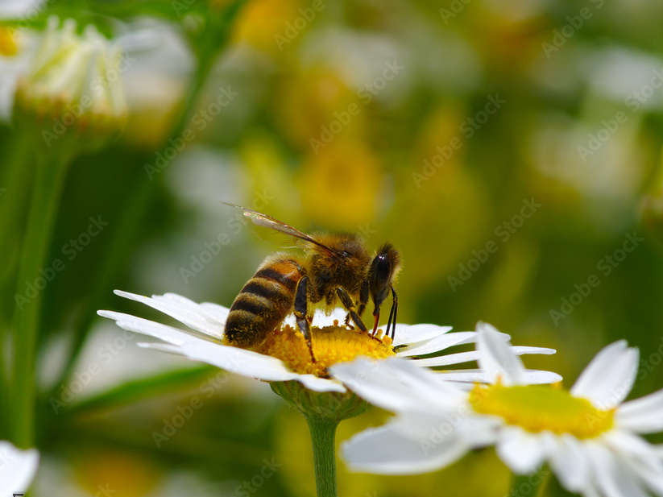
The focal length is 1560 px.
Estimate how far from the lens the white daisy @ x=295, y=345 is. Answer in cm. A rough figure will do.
From the viewpoint of this photo, the white daisy @ x=295, y=345 is 11cm away.
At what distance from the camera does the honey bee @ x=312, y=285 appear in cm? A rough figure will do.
From the viewpoint of this photo, the honey bee @ x=312, y=285 is 13cm away.
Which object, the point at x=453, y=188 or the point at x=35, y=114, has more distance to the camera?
Depth comparison of the point at x=453, y=188 and the point at x=35, y=114: the farther is the point at x=453, y=188.
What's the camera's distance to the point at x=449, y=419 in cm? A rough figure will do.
The distance from the camera to the point at x=449, y=419 comes out to 9cm.
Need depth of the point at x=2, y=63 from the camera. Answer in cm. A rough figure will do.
Relative to the camera, the point at x=2, y=63 sits at a depth of 14cm.
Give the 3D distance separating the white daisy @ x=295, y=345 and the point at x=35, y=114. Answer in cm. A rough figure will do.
In the real scene, the white daisy @ x=295, y=345 and the point at x=35, y=114 are separated by 3cm, point to point.
